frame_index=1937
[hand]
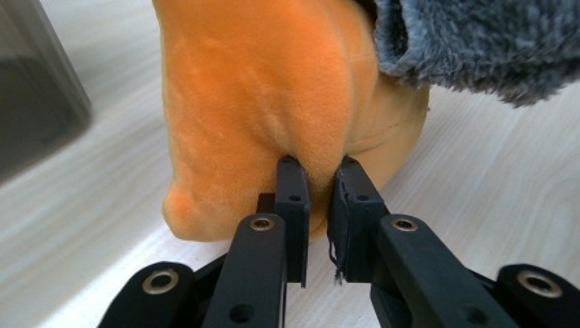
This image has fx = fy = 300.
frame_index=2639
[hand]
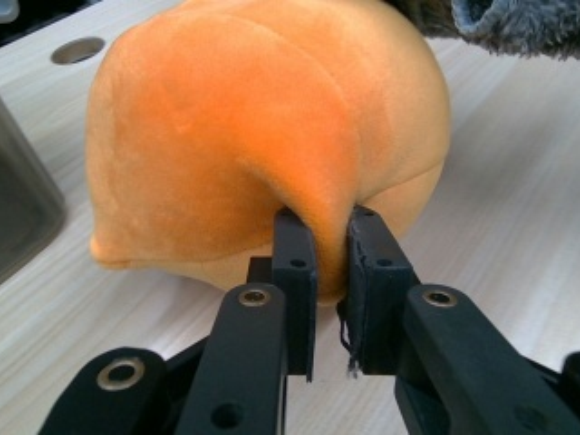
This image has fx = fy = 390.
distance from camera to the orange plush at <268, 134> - 8.3 cm
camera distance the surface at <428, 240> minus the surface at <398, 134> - 9.5 cm
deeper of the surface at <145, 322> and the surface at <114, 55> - the surface at <145, 322>
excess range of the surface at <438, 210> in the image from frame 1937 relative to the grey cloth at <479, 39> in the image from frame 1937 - 9.1 cm
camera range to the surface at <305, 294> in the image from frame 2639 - 7.4 cm
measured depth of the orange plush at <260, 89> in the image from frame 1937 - 8.7 cm
